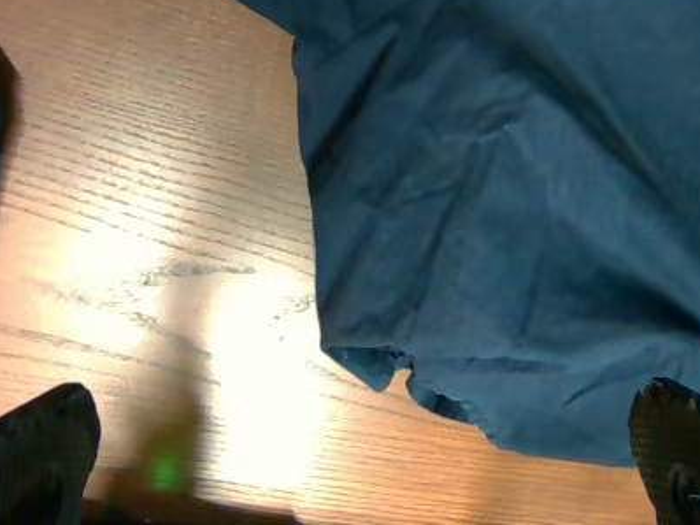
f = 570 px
To have my jaws aim straight at the cloth at (562,48), which way in my camera view: up or down?

Up

Where does the cloth at (562,48) sit, left or right, with respect to the gripper?

Right

How far is the cloth at (562,48) beyond where the jaws currently end, along the gripper axis?

Approx. 23.1 cm

